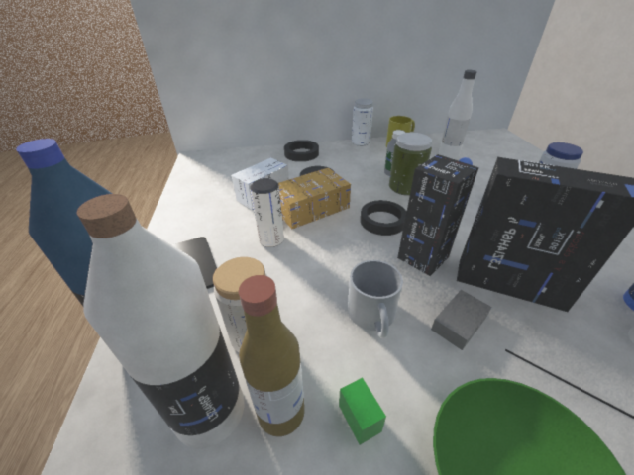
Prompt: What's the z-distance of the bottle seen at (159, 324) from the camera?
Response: The depth is 234 mm.

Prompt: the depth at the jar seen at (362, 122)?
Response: The depth is 977 mm.

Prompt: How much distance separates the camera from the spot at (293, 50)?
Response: 889 mm, roughly.

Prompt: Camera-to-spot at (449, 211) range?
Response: It's about 491 mm away.

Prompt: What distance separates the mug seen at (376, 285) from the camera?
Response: Maybe 539 mm.

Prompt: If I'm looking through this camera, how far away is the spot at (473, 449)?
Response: Roughly 366 mm from the viewpoint.

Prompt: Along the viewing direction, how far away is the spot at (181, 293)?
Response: Maybe 245 mm.

